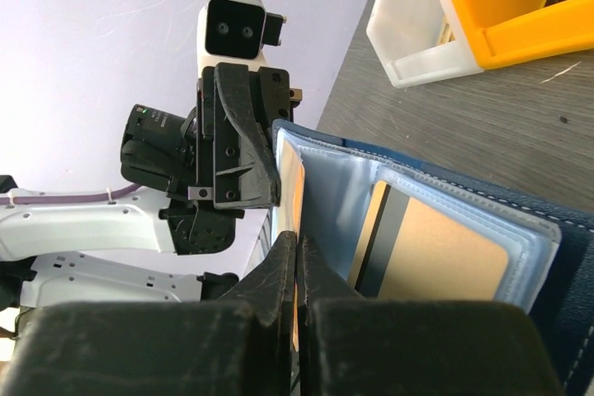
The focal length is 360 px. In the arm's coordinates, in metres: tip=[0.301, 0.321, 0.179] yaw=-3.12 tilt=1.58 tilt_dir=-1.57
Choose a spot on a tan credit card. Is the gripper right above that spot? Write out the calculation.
Tan credit card: pixel (425, 259)
Where the gripper would land: (552, 311)
Error right in the picture ≈ 0.047 m, after correcting for the viewing angle (in raw pixels, the point is left of the landing spot)
Error up in the picture ≈ -0.030 m, after correcting for the viewing angle (in raw pixels, the point is above the landing spot)
Picture right, in the arm's axes = (cos(yaw), sin(yaw)) = (cos(-3.12), sin(-3.12)) = (-1.000, -0.022)
Picture up, in the arm's axes = (-sin(yaw), cos(yaw)) = (0.022, -1.000)
Move = error right × picture right + error up × picture up = 0.047 × (-1.000, -0.022) + (-0.030) × (0.022, -1.000) = (-0.048, 0.029) m
New position = tip + move = (0.301, 0.321) + (-0.048, 0.029) = (0.253, 0.350) m
Length of the move = √((-0.048)² + 0.029²) = 0.056 m
Lined up (within 0.02 m)? 0.056 ≥ 0.02, so no
